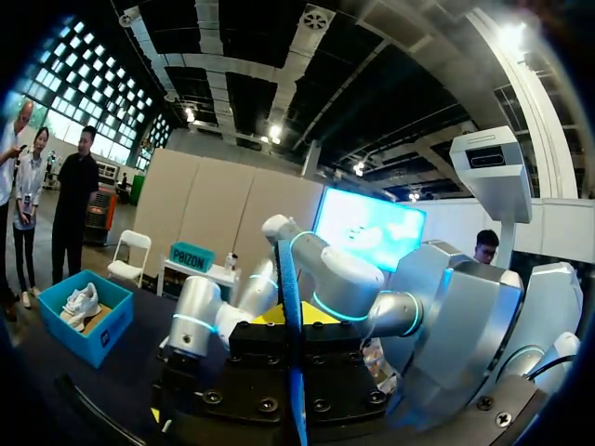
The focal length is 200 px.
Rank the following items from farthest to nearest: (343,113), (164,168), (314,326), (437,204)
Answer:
(343,113) > (437,204) > (164,168) > (314,326)

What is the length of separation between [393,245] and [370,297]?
1534 mm

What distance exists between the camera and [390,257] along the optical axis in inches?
65.45

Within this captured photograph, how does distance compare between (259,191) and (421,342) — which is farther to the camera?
(259,191)

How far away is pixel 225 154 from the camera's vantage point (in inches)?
286.81

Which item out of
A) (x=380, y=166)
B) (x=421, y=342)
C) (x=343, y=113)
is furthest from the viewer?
(x=380, y=166)

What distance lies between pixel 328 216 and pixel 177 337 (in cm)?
177.3

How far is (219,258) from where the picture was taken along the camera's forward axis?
7.067ft

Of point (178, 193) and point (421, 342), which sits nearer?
point (421, 342)

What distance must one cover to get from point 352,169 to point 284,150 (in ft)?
9.233

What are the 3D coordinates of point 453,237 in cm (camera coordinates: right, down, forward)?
(235.2, 14.7, 224.8)

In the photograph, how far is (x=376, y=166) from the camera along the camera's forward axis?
6.744 meters

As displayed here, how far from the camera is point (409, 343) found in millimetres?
397

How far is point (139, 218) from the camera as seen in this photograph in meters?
2.021

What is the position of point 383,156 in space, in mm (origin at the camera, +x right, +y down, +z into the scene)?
(3023, -2454, 6005)

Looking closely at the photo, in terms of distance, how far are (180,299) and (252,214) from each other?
185.2 centimetres

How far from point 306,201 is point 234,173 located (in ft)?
2.965

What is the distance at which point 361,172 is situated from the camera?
727.5cm

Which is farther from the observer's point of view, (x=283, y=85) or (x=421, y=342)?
(x=283, y=85)

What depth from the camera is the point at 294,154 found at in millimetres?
7477

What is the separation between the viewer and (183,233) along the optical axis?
2.112 meters

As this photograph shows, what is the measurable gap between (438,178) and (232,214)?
23.721ft

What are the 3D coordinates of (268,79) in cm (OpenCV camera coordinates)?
(-72.1, -385.6, 401.7)
